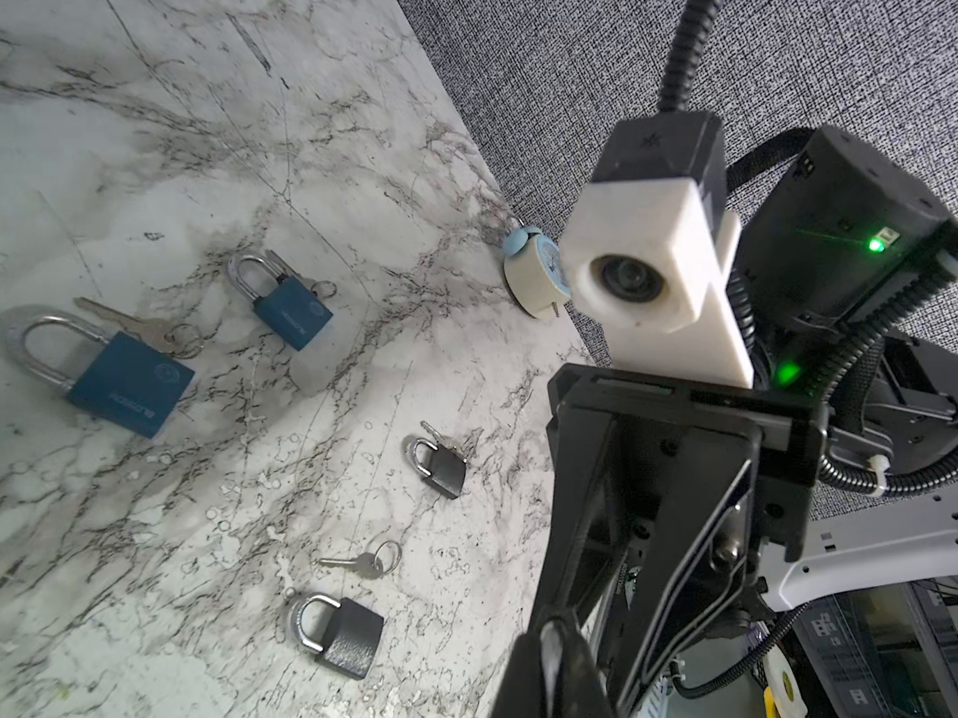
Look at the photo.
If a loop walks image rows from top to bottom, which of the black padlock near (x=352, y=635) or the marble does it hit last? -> the black padlock
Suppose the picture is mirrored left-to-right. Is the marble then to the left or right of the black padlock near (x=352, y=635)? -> right
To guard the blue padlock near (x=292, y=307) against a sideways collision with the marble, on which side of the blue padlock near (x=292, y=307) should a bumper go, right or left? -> left
